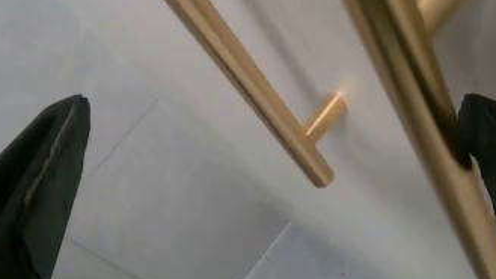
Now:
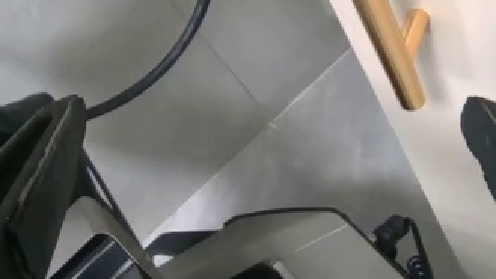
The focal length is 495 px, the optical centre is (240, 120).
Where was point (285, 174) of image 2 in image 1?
out of view
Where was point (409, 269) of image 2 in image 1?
out of view
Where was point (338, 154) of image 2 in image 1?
out of view
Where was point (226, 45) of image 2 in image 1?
[141, 266]
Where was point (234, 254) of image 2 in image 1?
out of view
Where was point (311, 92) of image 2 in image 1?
out of view
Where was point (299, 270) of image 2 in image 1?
out of view
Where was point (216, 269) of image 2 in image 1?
out of view
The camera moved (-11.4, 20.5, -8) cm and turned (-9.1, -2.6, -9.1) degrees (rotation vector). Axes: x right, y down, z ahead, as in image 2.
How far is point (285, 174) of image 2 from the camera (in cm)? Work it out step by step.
Same point in image 1: out of view, so can't triangulate
Depth ≈ 93.0 cm
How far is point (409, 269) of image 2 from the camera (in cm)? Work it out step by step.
Same point in image 1: out of view, so can't triangulate
Depth ≈ 52.8 cm
